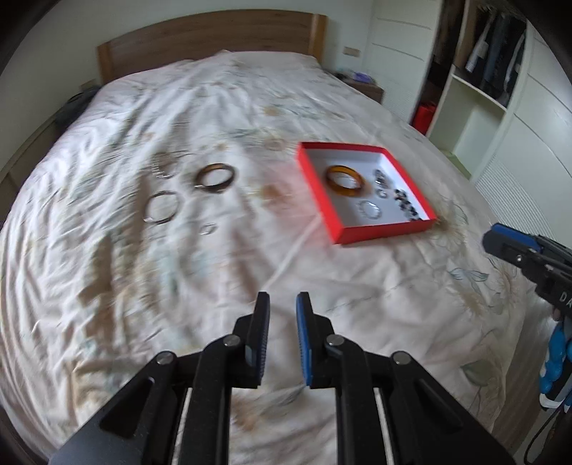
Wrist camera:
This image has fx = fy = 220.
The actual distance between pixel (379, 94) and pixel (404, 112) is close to 0.310 m.
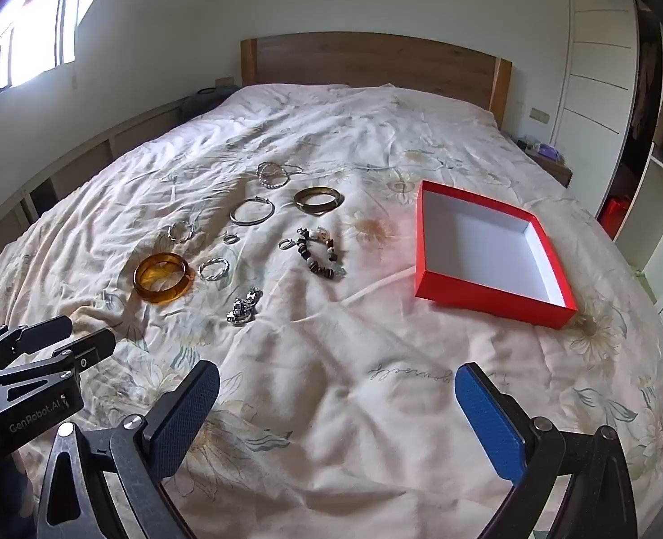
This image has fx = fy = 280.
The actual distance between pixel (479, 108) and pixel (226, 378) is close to 1.701 m.
